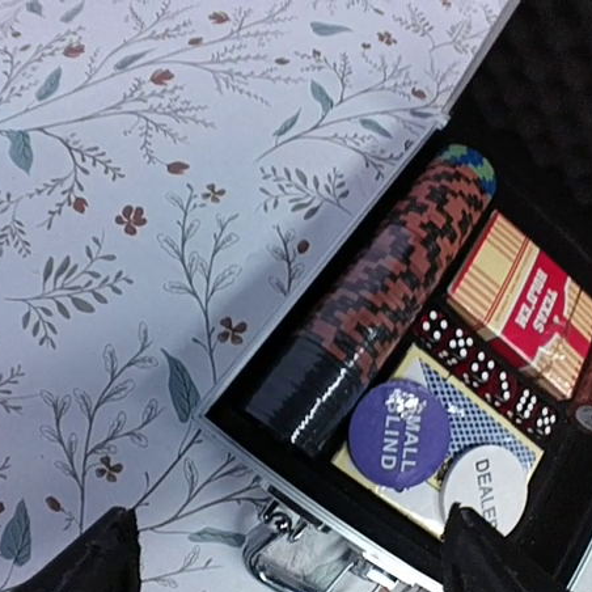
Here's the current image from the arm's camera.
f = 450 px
Which border of the frame, left or right, lies furthest from the blue deck near (491, 422)? Left
Measuring in pixels up from the bottom edge of the photo, is the purple small-blind disc near (400, 435) at a lesser height than the red deck near (527, 304)? Yes
Should I tell a person facing the camera to turn to their left from the purple small-blind disc near (400, 435) to find the red deck near (527, 304)? Yes
